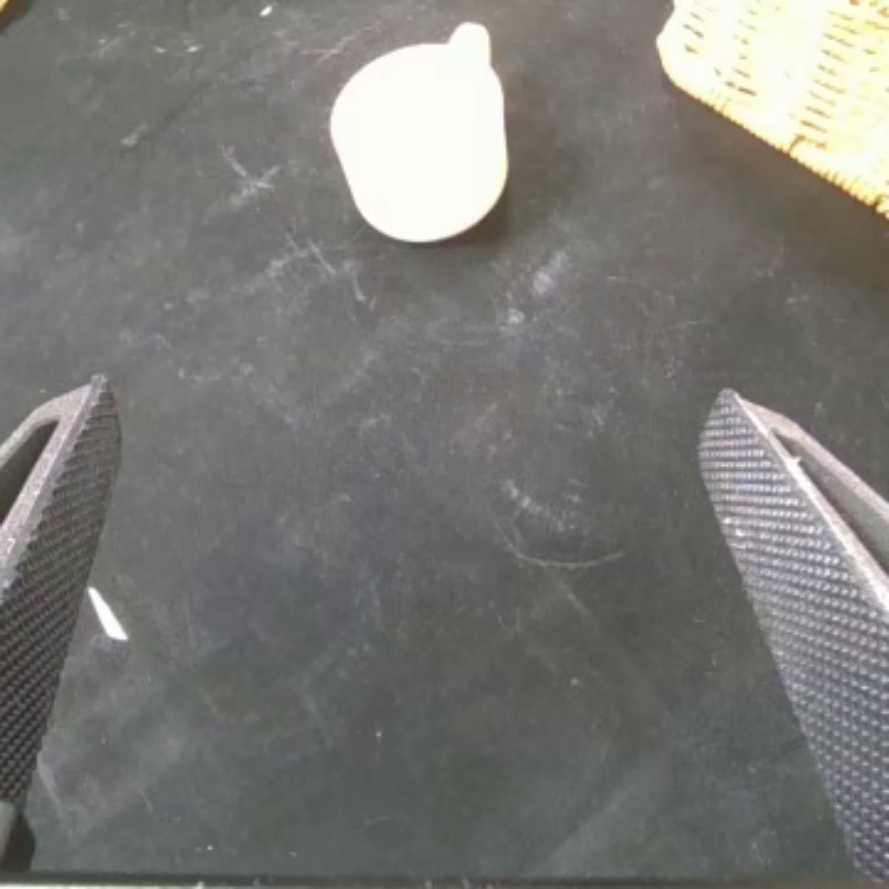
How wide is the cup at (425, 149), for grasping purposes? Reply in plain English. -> From the image, the width of the cup at (425, 149) is estimated at 5.4 cm.
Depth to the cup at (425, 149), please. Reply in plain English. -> The photo places the cup at (425, 149) at a depth of 25.1 cm.
